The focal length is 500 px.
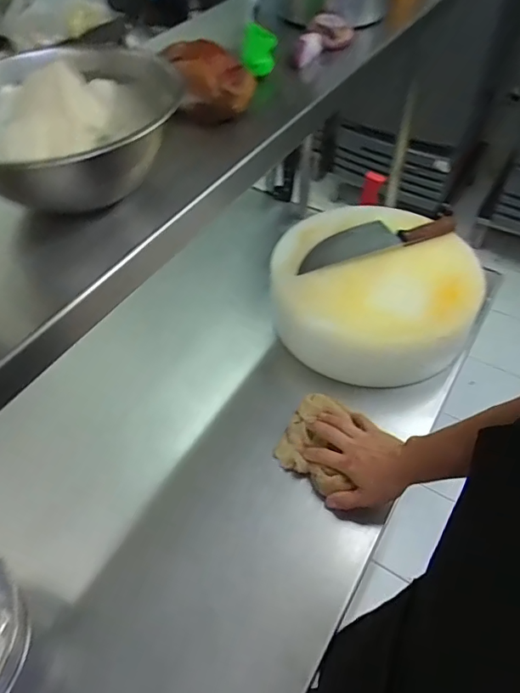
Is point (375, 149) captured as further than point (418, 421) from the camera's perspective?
Yes

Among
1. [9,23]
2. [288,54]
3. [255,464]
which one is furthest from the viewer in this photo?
[9,23]

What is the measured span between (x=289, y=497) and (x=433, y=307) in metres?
0.38

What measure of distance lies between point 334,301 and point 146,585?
0.52 meters

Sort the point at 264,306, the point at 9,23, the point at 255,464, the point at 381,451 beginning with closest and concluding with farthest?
the point at 381,451
the point at 255,464
the point at 264,306
the point at 9,23

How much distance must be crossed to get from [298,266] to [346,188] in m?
1.80

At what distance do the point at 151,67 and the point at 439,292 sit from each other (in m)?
0.60

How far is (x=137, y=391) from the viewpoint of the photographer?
2.806ft

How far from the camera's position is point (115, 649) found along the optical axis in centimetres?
70.8

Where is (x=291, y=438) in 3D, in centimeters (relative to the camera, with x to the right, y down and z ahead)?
(4.7, 14.0, 76.2)

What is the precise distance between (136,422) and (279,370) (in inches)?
10.34

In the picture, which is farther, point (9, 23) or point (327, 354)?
point (9, 23)

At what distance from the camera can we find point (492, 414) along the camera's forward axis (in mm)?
564

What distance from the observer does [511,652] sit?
0.53m

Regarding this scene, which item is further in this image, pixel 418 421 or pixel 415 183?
pixel 415 183

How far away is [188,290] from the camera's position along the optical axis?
895mm

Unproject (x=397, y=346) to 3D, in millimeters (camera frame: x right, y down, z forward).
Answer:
(217, 1, 795)

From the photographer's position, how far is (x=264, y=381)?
0.84 metres

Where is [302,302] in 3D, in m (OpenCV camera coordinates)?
(0.070, -0.072, 0.823)

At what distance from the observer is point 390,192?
2221 millimetres

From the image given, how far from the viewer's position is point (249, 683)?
71.6 cm

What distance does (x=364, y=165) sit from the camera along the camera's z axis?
230.4 cm

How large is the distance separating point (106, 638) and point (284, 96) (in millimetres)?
749
